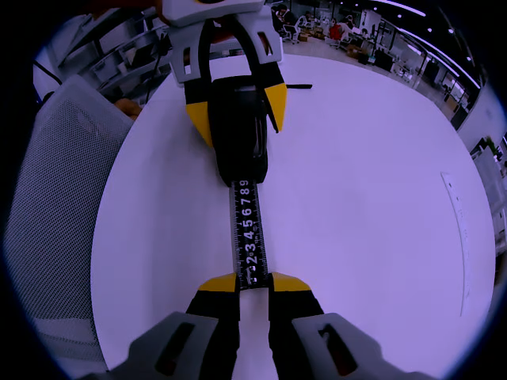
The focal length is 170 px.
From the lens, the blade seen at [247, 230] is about 5.2 inches away.
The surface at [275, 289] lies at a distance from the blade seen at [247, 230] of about 2.3 inches.
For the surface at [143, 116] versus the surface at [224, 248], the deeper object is the surface at [143, 116].
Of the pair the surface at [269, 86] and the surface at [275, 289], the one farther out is the surface at [269, 86].
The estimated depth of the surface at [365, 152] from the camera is 7.0 inches.
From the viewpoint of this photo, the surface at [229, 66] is 12.3 inches away.
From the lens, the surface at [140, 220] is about 5.8 inches away.
